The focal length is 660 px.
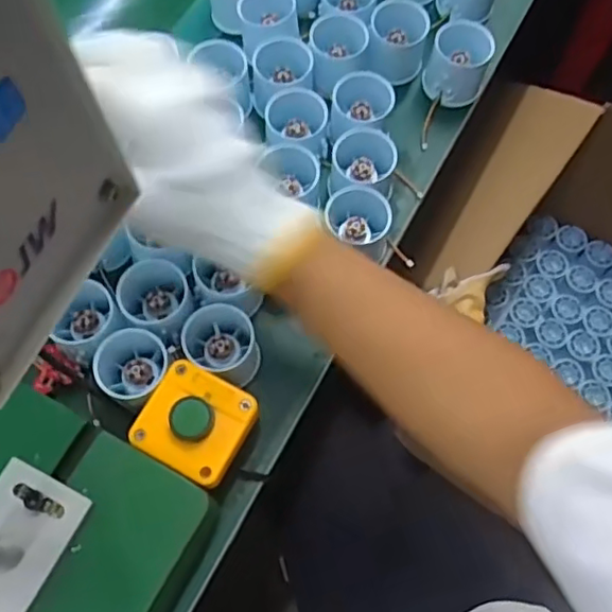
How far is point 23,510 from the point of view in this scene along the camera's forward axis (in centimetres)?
40.0

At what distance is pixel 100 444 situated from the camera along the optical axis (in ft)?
1.408

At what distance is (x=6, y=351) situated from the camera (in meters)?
0.192

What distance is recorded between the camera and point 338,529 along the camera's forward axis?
25.40 inches

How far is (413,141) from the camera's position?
60.2 centimetres

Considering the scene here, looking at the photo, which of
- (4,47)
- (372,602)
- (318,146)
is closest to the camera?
(4,47)

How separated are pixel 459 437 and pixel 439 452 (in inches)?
0.73

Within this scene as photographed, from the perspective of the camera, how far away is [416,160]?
1.941 feet

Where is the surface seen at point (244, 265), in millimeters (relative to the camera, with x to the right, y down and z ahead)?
(-37, -24, 393)

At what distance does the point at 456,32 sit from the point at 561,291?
732 mm

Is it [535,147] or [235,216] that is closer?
[235,216]

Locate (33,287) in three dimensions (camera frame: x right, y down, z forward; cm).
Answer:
(-7.9, -0.5, 19.2)

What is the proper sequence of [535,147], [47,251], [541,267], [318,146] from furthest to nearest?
[541,267]
[535,147]
[318,146]
[47,251]

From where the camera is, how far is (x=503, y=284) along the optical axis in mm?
1215

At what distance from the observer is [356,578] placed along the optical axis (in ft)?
2.079

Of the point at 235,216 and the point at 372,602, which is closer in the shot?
the point at 235,216

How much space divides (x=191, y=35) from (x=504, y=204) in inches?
19.92

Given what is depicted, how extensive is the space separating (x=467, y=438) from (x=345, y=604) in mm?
313

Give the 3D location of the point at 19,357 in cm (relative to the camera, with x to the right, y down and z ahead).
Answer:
(-8.6, 1.6, 19.7)

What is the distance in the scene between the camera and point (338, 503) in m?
0.648

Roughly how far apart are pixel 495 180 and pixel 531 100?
154mm

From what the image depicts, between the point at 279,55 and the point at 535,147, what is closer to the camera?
the point at 279,55

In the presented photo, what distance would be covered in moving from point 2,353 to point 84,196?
5.2cm
